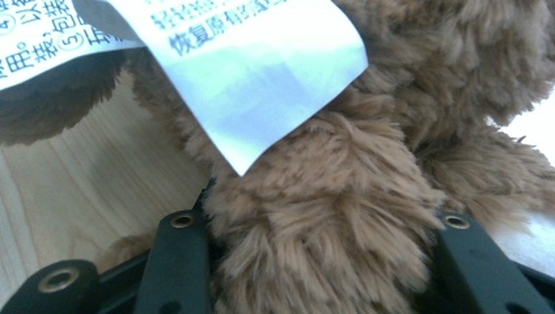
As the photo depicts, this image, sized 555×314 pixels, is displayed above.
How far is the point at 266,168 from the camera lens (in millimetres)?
68

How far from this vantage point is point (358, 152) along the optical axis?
71mm

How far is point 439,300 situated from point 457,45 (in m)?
0.062

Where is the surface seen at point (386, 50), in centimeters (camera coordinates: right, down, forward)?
(2.9, -2.8, 7.5)

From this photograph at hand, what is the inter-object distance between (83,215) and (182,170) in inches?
1.71

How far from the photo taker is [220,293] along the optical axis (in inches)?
2.46

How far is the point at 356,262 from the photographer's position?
0.060 metres

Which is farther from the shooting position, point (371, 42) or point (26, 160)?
point (26, 160)

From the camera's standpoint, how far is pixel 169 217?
7.5cm

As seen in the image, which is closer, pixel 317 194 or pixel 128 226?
pixel 317 194

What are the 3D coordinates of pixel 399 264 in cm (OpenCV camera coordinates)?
(2.6, 2.3, 6.1)

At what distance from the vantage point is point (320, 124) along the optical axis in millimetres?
73

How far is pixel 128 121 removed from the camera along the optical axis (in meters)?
0.153

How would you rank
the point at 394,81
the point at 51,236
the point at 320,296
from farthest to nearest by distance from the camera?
the point at 51,236
the point at 394,81
the point at 320,296

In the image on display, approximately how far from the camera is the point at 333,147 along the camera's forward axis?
7.1 centimetres

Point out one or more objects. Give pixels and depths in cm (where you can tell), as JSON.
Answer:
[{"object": "label", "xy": [249, 72]}, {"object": "bear", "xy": [327, 221], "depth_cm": 6.4}]
